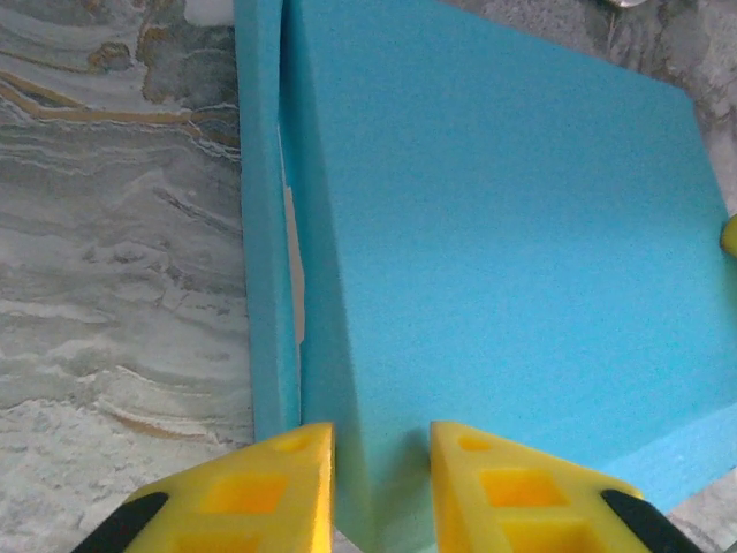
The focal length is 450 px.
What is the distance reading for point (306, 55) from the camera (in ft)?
0.329

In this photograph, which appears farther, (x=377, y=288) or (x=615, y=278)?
(x=615, y=278)

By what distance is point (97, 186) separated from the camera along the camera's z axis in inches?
4.17

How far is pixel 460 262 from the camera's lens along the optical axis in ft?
0.358

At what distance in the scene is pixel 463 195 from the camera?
11.5cm

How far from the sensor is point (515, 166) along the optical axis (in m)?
0.127

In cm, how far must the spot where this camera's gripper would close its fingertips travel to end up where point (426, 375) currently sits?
1.8

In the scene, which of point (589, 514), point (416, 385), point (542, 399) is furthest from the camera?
point (542, 399)

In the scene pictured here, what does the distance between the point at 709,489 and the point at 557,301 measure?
29.9cm

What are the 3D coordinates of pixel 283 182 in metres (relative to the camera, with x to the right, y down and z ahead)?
(-0.021, -0.022, 0.104)

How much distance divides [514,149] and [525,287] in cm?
4.0

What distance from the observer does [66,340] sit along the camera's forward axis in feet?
0.340

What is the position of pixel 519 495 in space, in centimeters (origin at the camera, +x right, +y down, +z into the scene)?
(2.3, 3.5, 7.2)

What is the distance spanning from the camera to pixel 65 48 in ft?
0.332

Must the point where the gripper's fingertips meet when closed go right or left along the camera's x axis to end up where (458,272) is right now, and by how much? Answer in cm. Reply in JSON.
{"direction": "right", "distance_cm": 1.9}

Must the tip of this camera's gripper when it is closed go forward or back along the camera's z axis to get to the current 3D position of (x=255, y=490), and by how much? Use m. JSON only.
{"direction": "back", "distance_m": 0.021}

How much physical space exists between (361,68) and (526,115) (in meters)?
0.056

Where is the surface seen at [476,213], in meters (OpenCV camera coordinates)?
(0.026, -0.016, 0.115)

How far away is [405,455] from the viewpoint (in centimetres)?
9.0

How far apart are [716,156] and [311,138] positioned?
312 mm

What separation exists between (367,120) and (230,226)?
0.048 m

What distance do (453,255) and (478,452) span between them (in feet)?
0.158

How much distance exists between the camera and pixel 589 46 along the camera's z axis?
21.1 centimetres

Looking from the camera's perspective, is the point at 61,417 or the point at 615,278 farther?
the point at 615,278

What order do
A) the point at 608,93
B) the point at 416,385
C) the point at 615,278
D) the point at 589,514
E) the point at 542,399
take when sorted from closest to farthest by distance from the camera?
the point at 589,514
the point at 416,385
the point at 542,399
the point at 615,278
the point at 608,93

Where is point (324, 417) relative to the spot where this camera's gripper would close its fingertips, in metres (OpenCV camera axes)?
(-0.012, -0.005, 0.004)
